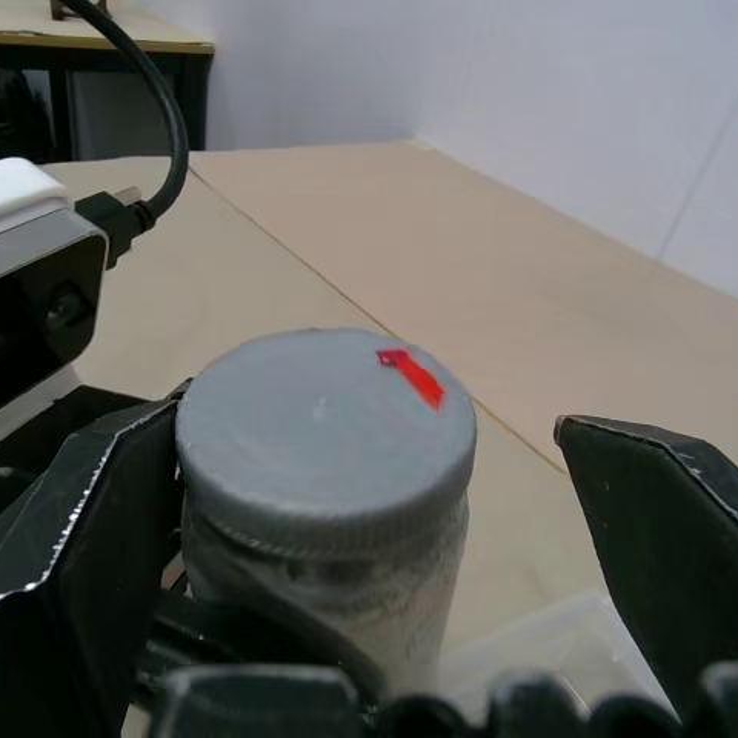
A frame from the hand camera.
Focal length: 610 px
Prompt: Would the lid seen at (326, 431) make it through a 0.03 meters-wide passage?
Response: nope

